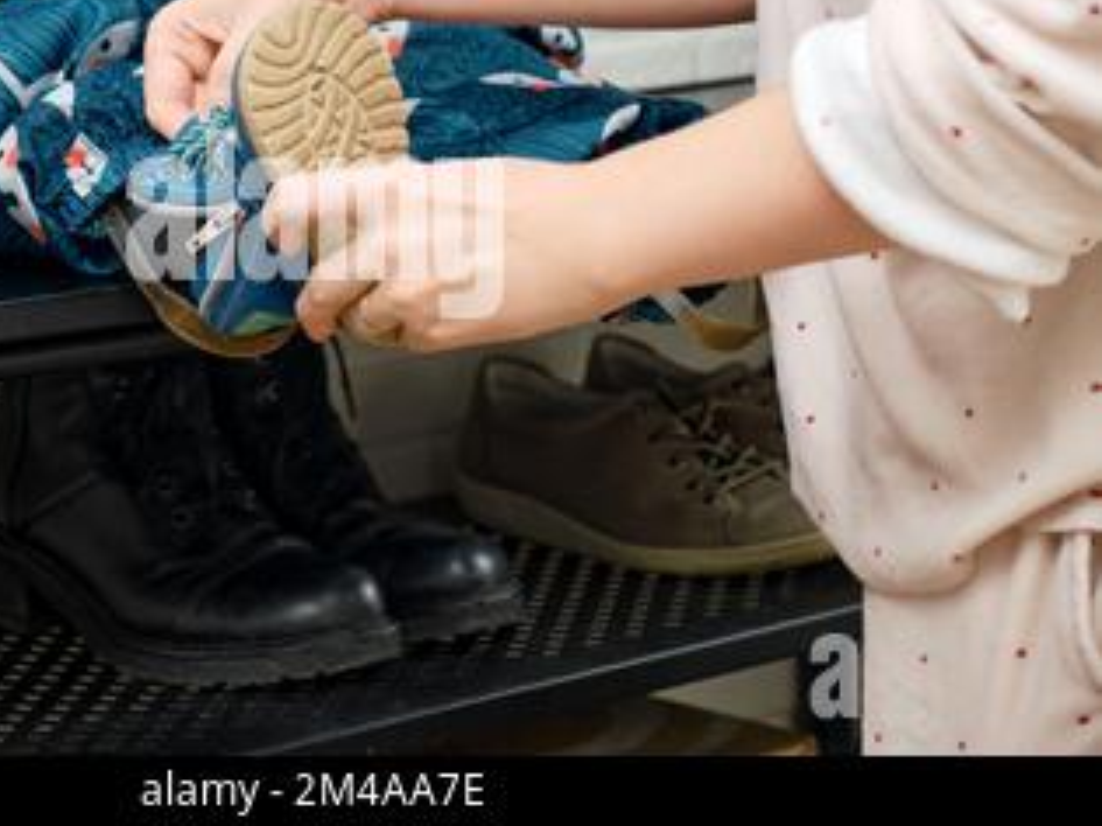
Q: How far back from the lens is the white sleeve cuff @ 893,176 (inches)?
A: 71.9 in
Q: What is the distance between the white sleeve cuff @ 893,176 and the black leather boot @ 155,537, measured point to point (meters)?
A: 1.190 m
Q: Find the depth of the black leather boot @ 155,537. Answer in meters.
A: 2.950 m
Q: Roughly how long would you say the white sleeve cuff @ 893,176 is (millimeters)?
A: 136 mm
